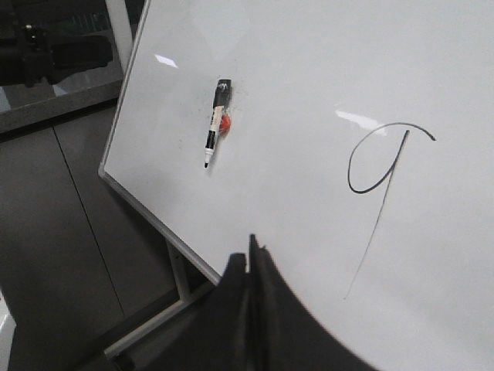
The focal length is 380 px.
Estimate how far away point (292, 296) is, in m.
0.084
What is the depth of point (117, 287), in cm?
119.0
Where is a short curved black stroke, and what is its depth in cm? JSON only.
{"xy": [394, 124], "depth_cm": 41.6}
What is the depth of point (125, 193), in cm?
81.8
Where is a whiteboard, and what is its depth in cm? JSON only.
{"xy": [323, 73], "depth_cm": 48.6}
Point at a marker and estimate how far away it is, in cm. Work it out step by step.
Position in the image: (224, 88)
Opposite edges: (210, 160), (225, 79)
Size in the image = sqrt((225 - 210)^2 + (160 - 79)^2) = 82 px
Real size ≈ 13.0 cm
Distance from the camera = focal length * real size / size in the image = 380 * 13.0 / 82 = 60.2 cm
